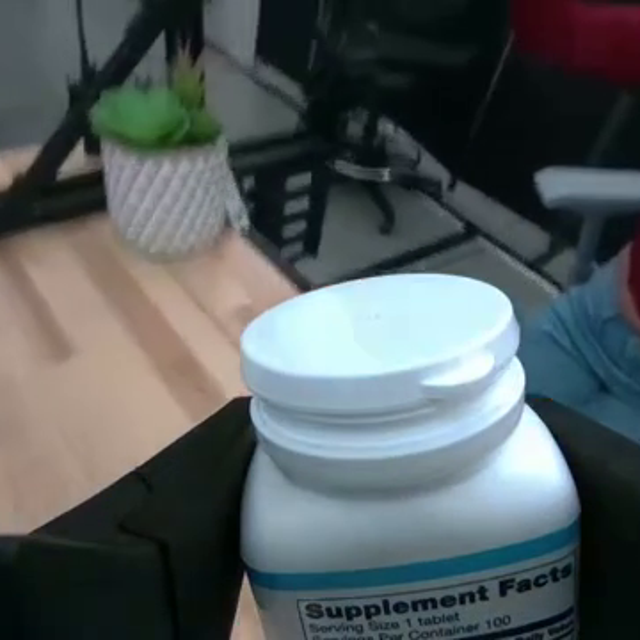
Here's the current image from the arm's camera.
[INFO] distance from camera to the bottle at column 409, row 498 (m): 0.074
